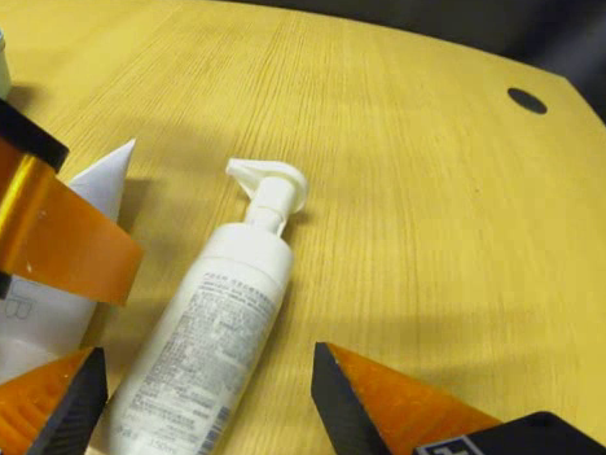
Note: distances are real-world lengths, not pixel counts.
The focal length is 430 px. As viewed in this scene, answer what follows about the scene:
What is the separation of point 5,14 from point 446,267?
24.62 inches

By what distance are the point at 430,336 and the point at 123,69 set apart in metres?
0.347

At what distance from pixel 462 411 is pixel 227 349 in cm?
8.3

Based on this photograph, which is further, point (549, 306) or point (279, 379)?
point (549, 306)

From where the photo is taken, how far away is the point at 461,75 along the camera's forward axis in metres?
0.439

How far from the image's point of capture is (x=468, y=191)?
0.291 m

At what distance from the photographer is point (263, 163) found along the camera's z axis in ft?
0.692

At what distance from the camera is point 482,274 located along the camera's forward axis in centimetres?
24.0

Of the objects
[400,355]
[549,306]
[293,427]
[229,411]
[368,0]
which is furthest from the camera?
[368,0]

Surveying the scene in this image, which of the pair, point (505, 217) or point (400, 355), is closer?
point (400, 355)

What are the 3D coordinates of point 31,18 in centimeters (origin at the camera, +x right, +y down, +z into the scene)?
(-34.3, -30.5, 38.3)

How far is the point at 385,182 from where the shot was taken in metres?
0.280

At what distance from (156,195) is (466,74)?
40.3 cm

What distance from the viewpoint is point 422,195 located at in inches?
10.89

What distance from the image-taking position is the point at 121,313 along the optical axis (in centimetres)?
17.9

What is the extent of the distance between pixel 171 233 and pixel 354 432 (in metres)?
0.159

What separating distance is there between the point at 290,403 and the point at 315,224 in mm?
117

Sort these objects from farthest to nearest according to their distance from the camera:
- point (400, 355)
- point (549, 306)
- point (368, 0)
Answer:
point (368, 0)
point (549, 306)
point (400, 355)

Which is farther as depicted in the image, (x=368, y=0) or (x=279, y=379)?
(x=368, y=0)

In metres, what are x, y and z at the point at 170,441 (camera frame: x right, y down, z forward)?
(-0.038, 0.081, 0.113)

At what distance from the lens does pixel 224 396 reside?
133 millimetres

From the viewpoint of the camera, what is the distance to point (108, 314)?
0.581 ft

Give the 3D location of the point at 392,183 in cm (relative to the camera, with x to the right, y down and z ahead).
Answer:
(6.3, -3.3, 28.0)
